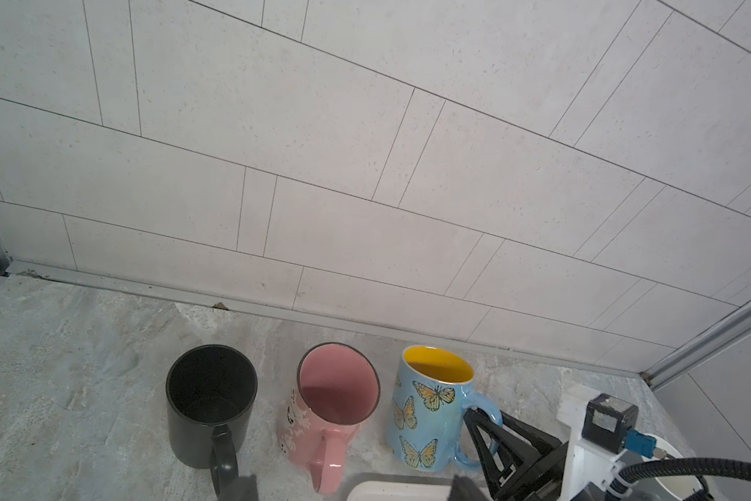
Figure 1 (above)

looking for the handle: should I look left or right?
Left.
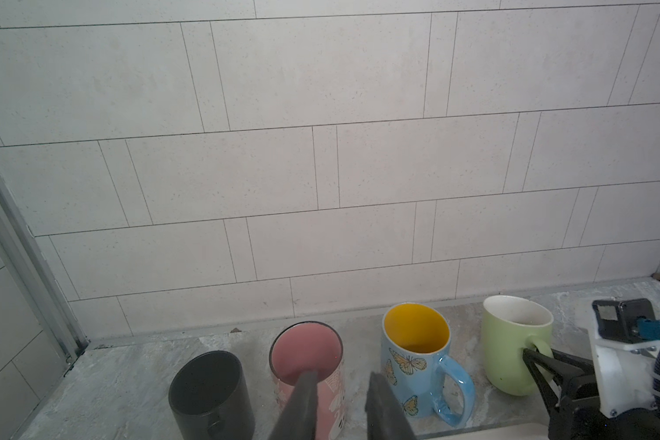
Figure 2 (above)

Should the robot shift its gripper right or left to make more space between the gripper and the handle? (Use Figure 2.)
Left.
